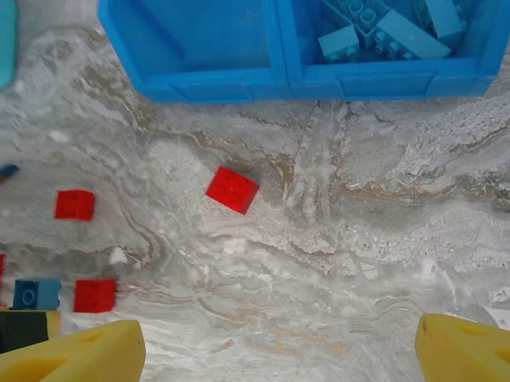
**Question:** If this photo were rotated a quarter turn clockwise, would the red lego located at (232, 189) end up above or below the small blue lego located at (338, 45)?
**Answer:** Above

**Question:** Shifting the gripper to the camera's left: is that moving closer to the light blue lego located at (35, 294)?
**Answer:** Yes

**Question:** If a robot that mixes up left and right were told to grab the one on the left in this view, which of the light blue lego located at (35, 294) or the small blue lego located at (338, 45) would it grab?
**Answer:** The small blue lego

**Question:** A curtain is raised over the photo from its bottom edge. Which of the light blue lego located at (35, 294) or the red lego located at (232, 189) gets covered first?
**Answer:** The light blue lego

